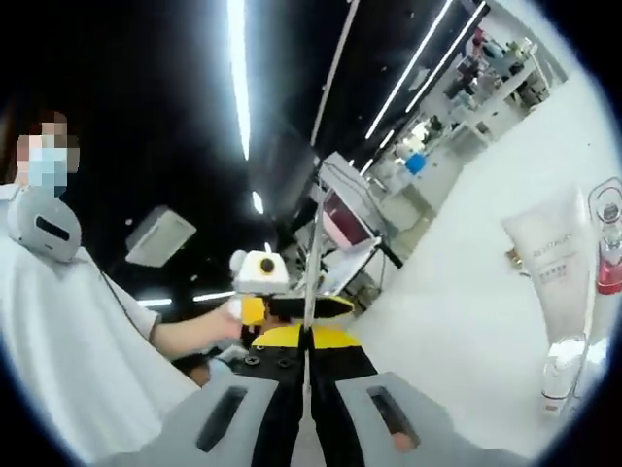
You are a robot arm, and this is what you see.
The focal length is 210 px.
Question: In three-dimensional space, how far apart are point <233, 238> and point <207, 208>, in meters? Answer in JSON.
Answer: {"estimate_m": 1.27}

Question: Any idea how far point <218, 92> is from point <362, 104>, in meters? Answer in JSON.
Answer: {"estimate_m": 3.20}

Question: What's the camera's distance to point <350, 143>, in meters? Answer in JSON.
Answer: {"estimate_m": 4.68}

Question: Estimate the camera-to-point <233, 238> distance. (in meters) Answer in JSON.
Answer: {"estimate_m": 4.15}

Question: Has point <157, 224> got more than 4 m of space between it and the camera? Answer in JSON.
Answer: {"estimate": false}

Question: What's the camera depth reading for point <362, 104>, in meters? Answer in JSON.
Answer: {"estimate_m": 3.66}

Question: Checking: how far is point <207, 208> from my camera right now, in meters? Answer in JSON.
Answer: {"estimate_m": 2.98}

